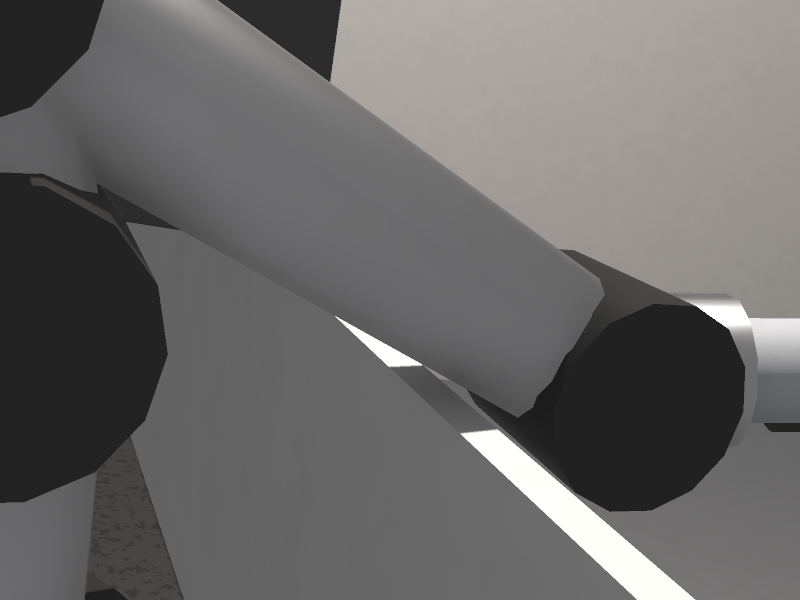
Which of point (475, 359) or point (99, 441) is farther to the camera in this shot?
point (475, 359)

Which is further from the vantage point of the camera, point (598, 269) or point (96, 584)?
point (598, 269)

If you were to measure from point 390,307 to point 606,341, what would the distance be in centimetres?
10.4

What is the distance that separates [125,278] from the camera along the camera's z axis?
0.316 metres

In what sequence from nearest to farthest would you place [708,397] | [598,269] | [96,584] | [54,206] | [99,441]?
1. [54,206]
2. [99,441]
3. [96,584]
4. [708,397]
5. [598,269]

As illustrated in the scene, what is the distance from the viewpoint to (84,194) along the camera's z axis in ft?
1.092

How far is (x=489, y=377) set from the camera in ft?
1.486

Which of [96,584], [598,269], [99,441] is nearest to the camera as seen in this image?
[99,441]

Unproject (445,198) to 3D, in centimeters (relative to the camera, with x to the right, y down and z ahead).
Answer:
(1.8, -4.0, 41.1)

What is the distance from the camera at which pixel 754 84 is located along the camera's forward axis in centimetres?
393.4

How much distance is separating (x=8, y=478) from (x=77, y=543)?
0.060 m

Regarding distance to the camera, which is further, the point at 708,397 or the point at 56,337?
the point at 708,397

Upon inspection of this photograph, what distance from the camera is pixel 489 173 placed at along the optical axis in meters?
3.841

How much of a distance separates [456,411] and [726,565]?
2.585 metres

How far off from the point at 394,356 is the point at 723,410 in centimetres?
16.0

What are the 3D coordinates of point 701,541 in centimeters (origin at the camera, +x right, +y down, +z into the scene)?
(85.4, 68.4, 292.1)

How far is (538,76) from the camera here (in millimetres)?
3780

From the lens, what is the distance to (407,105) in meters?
3.723

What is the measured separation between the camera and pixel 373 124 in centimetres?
39.7

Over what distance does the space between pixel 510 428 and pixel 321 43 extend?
12.14 inches

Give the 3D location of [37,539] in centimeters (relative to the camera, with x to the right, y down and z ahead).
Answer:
(-12.3, 8.2, 35.1)

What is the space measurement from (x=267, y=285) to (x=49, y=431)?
39.0cm

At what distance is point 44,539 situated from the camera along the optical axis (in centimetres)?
35.3
